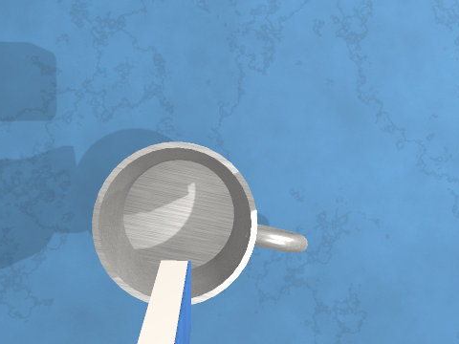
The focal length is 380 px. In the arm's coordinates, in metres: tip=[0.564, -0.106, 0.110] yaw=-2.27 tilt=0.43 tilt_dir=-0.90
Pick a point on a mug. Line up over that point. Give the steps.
Mug: pixel (180, 220)
Spot straight below the gripper: (259, 236)
Offset right in the image ≈ -0.042 m
Offset up in the image ≈ 0.002 m
Image right, in the arm's axes = (cos(yaw), sin(yaw)) = (cos(-2.27), sin(-2.27)) = (-0.644, -0.765)
Image up, in the arm's axes = (-sin(yaw), cos(yaw)) = (0.765, -0.644)
Move = offset right × image right + offset up × image up = -0.042 × (-0.644, -0.765) + 0.002 × (0.765, -0.644) = (0.029, 0.031) m
Goal = tip + move = (0.564, -0.106) + (0.029, 0.031) = (0.593, -0.075) m
Distance to move = √(0.029² + 0.031²) = 0.042 m
Lined up before the move (within 0.02 m)? 0.042 ≥ 0.02, so no
